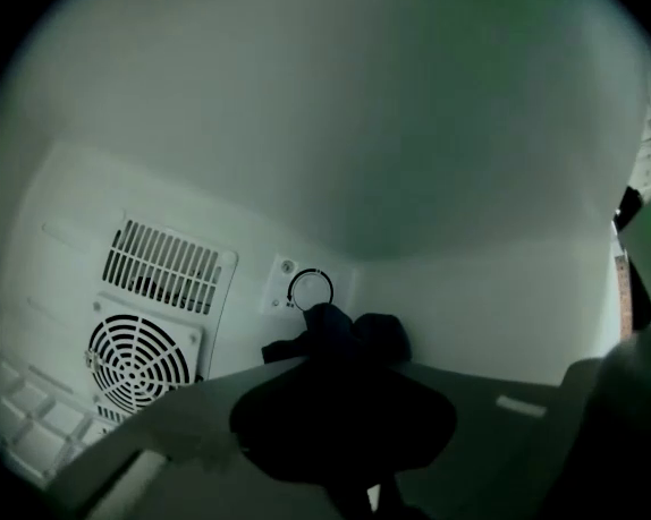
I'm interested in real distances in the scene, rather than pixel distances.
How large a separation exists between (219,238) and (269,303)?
6.4 cm

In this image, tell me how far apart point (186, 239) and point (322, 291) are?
0.395 feet

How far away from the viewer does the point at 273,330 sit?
5.20 inches

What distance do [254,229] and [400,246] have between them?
0.377ft

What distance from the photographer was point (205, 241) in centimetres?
11.4

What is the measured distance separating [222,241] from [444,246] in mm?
160

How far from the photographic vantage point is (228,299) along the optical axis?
0.387 ft

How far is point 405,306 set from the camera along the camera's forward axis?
127 millimetres

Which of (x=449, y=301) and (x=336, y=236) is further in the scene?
(x=336, y=236)

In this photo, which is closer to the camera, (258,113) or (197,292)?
(258,113)

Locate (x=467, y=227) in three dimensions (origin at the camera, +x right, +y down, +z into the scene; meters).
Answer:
(0.080, -0.019, 0.078)

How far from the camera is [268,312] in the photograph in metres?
0.13

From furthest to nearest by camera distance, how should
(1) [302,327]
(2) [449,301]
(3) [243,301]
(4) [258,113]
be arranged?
(1) [302,327], (3) [243,301], (2) [449,301], (4) [258,113]

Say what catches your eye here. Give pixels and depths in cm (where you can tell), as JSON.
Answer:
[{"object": "thermostat dial", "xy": [307, 290], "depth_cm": 15.1}, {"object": "slatted vent", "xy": [167, 270]}, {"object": "dark cloth", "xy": [345, 415]}, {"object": "round fan grille", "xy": [136, 358]}]

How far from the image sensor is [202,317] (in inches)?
4.18

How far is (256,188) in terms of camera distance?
0.339 ft

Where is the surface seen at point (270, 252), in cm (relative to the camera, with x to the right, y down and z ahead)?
(-4.5, -0.7, 13.8)

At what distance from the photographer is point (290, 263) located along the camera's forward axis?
0.15m
